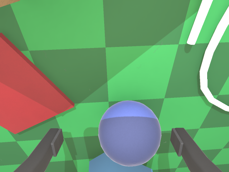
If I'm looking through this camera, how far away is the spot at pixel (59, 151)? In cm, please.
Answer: around 15.0 centimetres
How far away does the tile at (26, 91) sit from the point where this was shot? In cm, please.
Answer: around 9.6 centimetres
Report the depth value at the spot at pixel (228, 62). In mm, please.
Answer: around 97 millimetres
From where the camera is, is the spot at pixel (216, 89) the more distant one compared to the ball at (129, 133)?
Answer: yes
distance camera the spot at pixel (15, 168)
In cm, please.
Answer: around 16.6 centimetres
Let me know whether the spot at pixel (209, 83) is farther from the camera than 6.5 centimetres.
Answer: yes
